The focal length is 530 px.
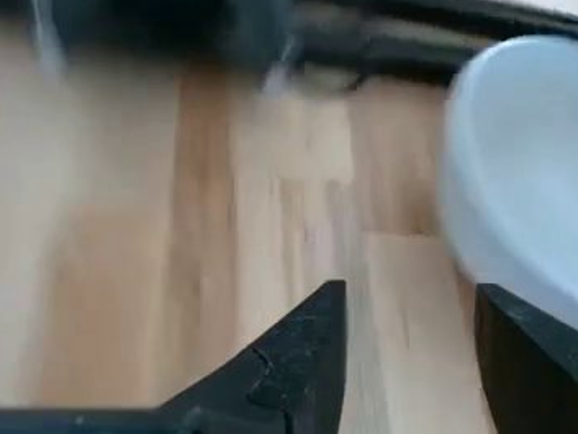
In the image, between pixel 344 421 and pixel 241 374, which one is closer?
pixel 241 374

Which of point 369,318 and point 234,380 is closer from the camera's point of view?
point 234,380

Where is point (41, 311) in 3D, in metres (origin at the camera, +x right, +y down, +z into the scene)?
(-0.082, 0.032, 0.192)

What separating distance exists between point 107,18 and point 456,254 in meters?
0.199

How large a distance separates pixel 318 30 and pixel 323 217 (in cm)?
11.7

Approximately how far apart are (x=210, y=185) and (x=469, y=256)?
11.5cm

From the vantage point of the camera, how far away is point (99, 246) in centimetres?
20.9

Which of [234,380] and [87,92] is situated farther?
[87,92]

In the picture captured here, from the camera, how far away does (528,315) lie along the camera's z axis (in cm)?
8.2

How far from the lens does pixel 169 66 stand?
0.865 feet

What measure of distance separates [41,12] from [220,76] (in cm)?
8.0

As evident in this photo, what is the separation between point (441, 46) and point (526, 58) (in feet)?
0.233

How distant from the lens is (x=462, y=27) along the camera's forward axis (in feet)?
1.043

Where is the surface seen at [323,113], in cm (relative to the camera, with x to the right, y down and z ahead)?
(1.9, -5.3, 27.1)

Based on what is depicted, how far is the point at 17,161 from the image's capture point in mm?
220

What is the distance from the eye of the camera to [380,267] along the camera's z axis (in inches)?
9.08

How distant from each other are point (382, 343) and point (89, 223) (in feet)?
0.404

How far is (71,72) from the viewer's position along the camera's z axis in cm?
24.8

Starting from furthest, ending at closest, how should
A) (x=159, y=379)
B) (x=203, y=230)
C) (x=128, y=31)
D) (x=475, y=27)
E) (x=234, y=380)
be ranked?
(x=475, y=27) > (x=128, y=31) > (x=203, y=230) > (x=159, y=379) > (x=234, y=380)

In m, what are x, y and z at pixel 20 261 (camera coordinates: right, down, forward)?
(-0.093, 0.015, 0.200)

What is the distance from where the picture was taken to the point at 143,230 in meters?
0.216

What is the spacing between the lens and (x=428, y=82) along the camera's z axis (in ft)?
0.998

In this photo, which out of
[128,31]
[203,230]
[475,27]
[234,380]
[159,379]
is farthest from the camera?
[475,27]
